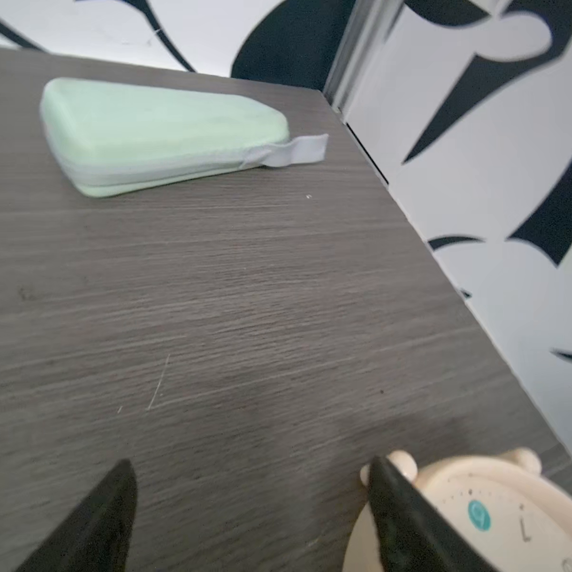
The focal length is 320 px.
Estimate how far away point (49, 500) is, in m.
0.126
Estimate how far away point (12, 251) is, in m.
0.180
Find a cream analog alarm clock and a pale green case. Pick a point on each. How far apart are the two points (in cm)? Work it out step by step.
Cream analog alarm clock: pixel (526, 529), depth: about 13.0 cm
Pale green case: pixel (132, 137), depth: about 19.7 cm
Offset across the image: about 25.8 cm
Depth offset = 19.7 - 13.0 = 6.7 cm
Distance = sqrt(offset across the image^2 + depth offset^2) = sqrt(25.8^2 + 6.7^2) = 26.7 cm
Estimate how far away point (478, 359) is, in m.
0.225
